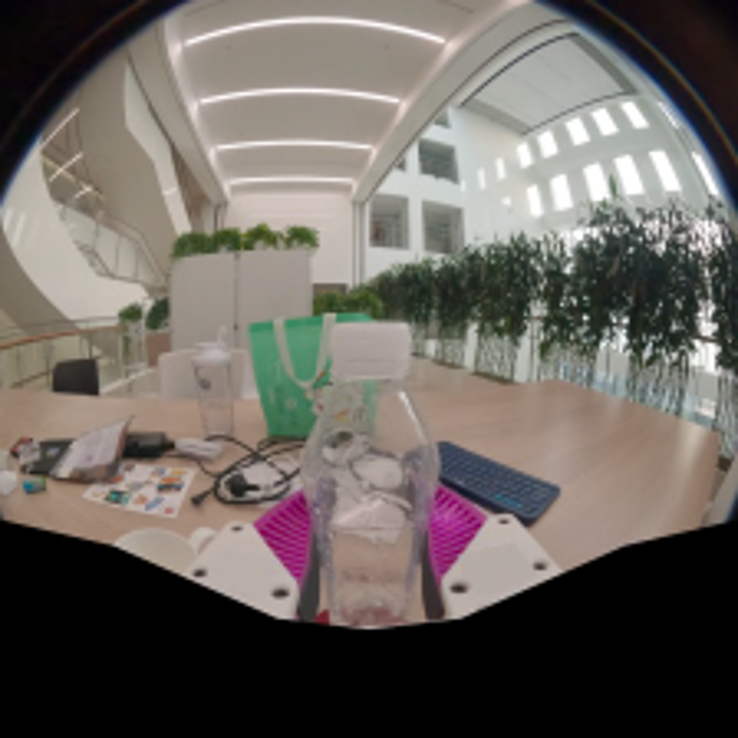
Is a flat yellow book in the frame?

no

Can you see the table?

yes

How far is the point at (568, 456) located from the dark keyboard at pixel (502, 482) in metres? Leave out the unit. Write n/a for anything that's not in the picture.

0.216

